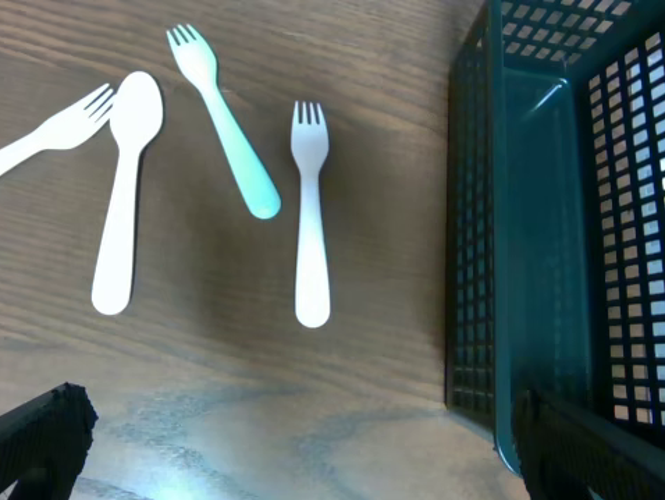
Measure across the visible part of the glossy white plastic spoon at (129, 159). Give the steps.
Actual span ≈ 16.6 cm
Edge pixels: (104, 314), (144, 73)
Span in pixels = √((144 − 104)² + (314 − 73)²) = 244 px
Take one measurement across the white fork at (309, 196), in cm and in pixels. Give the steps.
Actual span ≈ 15.8 cm
Edge pixels: (309, 103), (311, 327)
Span in pixels = √((311 − 309)² + (327 − 103)²) = 224 px
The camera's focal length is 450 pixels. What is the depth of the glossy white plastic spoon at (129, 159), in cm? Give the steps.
Distance = focal length × actual span / span in pixels = 450 × 16.6 / 244 = 30.6 cm
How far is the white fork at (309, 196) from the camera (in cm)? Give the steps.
Distance = focal length × actual span / span in pixels = 450 × 15.8 / 224 = 31.7 cm
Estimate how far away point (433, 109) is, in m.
0.34
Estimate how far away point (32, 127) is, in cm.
29.7
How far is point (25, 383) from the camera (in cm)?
26.1
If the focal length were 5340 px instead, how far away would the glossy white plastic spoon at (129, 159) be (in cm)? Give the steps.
Distance = focal length × actual span / span in pixels = 5340 × 16.6 / 244 = 363.3 cm
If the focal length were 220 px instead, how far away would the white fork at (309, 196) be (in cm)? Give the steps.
Distance = focal length × actual span / span in pixels = 220 × 15.8 / 224 = 15.5 cm
